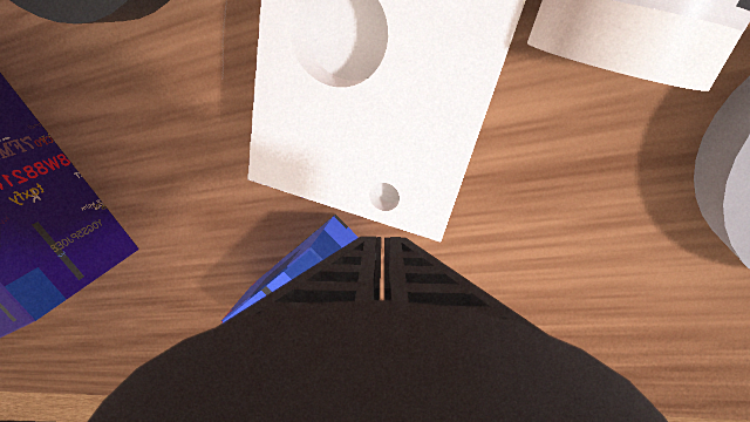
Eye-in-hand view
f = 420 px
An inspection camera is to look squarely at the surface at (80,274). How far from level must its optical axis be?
0°
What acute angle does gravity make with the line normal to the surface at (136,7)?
90°
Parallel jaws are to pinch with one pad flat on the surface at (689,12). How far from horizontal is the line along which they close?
81°
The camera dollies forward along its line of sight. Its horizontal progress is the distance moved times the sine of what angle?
30°
